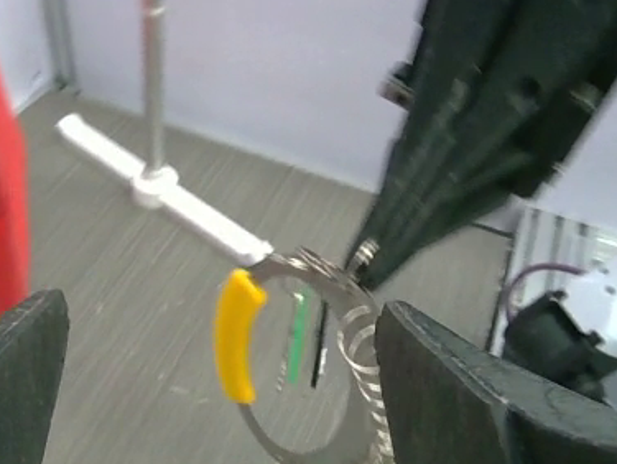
Tell me the distance from the viewpoint to the point at (145, 367). 63.9 centimetres
How much distance lies between the point at (245, 68) and the point at (552, 277), point to point? 47.4 centimetres
Give the 3D distance separating the point at (78, 257) and the point at (145, 367). 17.5 centimetres
Tell me the distance from the viewpoint to the point at (552, 277). 80.1 centimetres
Report the point-to-point distance between the point at (117, 405) and the point at (254, 99). 48.4 centimetres
Which is farther away in this picture, the point at (117, 405) or the point at (239, 137)? the point at (239, 137)
Could you figure out which of the point at (254, 99) and the point at (78, 257) is farther away? the point at (254, 99)
